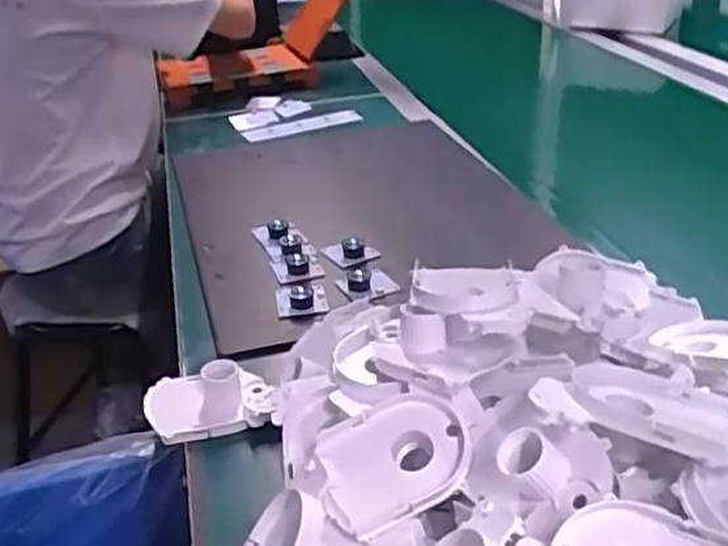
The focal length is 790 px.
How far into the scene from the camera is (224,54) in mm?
1227

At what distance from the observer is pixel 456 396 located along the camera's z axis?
44.4 cm

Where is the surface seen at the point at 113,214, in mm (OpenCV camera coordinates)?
(-365, -85, 1135)

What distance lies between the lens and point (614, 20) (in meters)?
1.388

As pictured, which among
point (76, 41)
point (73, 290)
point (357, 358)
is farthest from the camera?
point (73, 290)

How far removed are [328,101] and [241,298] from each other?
485 mm

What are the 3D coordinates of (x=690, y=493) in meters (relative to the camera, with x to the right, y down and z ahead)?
(0.147, 0.099, 0.363)

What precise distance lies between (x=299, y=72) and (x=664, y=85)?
67.6 centimetres

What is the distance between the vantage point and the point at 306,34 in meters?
1.251

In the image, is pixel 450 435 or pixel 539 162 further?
pixel 539 162

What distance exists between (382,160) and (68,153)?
431mm

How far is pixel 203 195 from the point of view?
1.045 meters

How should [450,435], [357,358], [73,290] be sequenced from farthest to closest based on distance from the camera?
[73,290]
[357,358]
[450,435]

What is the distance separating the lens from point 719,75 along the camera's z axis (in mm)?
1359

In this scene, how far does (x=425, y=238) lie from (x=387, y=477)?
0.771 m

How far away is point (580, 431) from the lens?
391 mm

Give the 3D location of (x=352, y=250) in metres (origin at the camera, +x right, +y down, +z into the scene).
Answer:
(-0.011, -0.022, 0.754)

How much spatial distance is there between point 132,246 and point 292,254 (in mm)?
503

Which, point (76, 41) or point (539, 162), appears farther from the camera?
point (539, 162)

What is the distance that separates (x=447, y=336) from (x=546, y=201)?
1213 mm

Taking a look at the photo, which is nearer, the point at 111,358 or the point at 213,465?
the point at 213,465

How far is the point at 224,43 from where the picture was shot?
1205 mm

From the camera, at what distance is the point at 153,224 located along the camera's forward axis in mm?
1198
